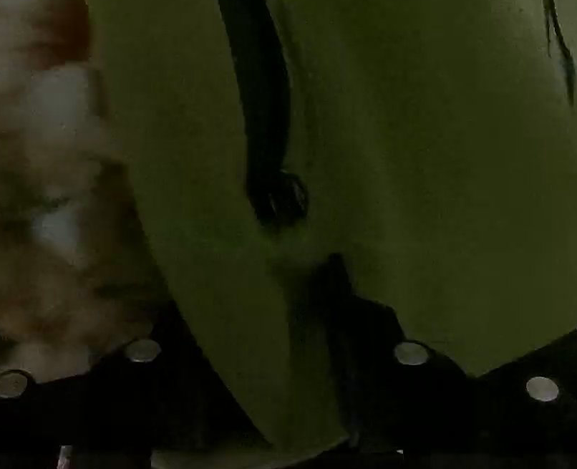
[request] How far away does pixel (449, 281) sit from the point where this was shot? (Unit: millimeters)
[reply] 152mm.
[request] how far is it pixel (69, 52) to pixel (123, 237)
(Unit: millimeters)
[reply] 46mm.
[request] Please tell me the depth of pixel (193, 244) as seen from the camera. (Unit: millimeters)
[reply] 102mm.
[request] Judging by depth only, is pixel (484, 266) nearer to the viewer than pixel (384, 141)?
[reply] No.
